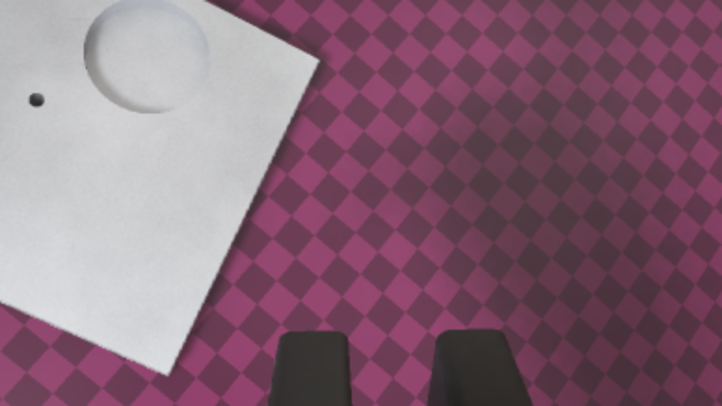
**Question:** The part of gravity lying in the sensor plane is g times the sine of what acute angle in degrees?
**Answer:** 20

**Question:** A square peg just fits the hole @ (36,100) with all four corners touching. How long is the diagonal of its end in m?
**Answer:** 0.005

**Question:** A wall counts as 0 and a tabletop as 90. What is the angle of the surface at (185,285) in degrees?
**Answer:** 90

